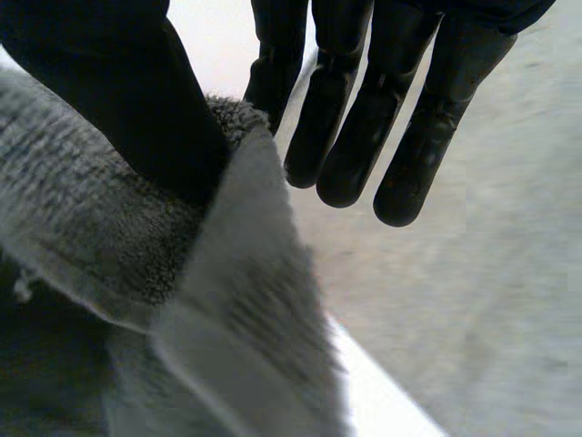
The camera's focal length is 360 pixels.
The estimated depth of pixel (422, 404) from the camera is 472 millimetres.
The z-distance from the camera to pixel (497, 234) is 480 millimetres.
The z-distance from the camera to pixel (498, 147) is 514 millimetres.
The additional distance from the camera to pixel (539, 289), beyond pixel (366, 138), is 309 millimetres.
